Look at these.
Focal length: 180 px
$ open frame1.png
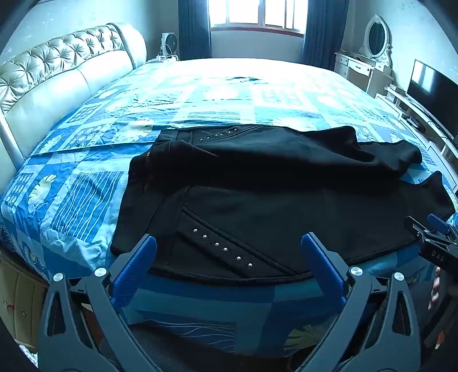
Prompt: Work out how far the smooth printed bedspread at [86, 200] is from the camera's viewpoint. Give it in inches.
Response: 10.2

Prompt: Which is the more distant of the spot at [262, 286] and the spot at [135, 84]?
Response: spot at [135, 84]

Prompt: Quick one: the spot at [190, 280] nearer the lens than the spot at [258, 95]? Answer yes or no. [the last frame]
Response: Yes

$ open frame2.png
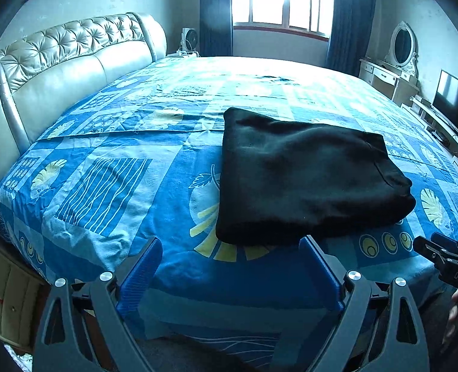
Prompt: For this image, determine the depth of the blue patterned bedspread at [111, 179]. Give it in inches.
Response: 10.6

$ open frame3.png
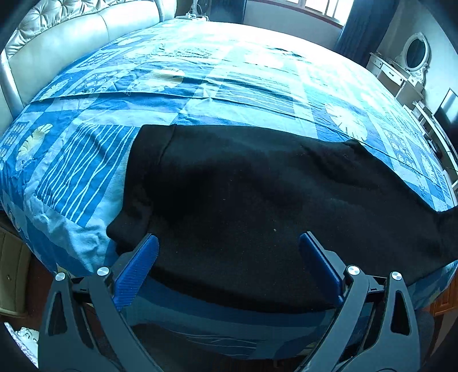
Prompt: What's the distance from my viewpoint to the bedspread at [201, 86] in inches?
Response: 11.9

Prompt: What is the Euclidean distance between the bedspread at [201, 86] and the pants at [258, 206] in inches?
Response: 10.7

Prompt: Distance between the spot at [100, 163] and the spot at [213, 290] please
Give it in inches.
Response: 8.2

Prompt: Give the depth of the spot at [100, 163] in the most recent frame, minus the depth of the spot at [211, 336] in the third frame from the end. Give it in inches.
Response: 1.9

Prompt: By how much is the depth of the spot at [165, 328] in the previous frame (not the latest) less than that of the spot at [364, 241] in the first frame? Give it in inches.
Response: 2.5

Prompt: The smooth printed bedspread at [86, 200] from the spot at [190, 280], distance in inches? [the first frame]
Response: 10.2

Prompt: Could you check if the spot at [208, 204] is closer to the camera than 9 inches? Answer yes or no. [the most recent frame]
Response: Yes

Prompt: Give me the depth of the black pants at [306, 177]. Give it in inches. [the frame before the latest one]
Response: 7.9

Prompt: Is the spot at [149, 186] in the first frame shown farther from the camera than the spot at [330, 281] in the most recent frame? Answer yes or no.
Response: Yes

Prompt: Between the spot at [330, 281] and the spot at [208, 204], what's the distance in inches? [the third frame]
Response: 4.4

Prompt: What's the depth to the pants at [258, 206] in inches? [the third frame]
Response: 6.0

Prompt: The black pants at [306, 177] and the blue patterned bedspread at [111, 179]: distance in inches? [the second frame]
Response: 11.7

